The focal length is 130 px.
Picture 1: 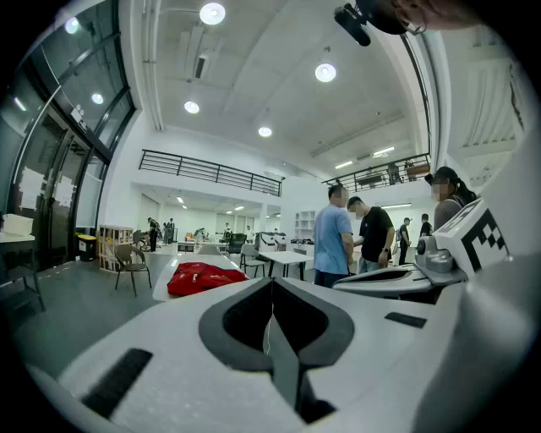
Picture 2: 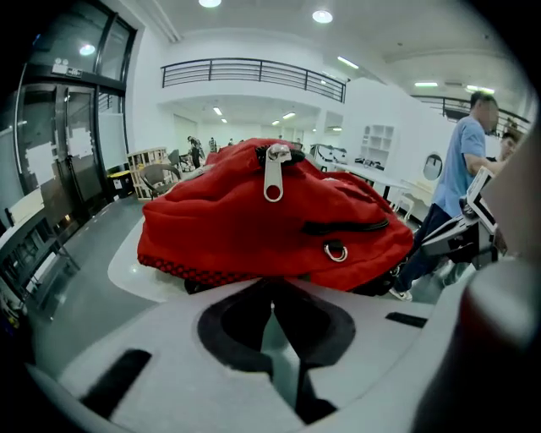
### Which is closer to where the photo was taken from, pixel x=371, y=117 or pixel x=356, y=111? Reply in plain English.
Closer: pixel x=371, y=117

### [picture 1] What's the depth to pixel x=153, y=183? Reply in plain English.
The camera is 11.3ft from pixel x=153, y=183.

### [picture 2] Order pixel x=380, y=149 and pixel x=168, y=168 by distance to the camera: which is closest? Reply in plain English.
Pixel x=168, y=168 is nearer.

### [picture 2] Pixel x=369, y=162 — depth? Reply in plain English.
8.7ft from the camera.

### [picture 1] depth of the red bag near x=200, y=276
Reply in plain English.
The red bag near x=200, y=276 sits about 2.0ft away.

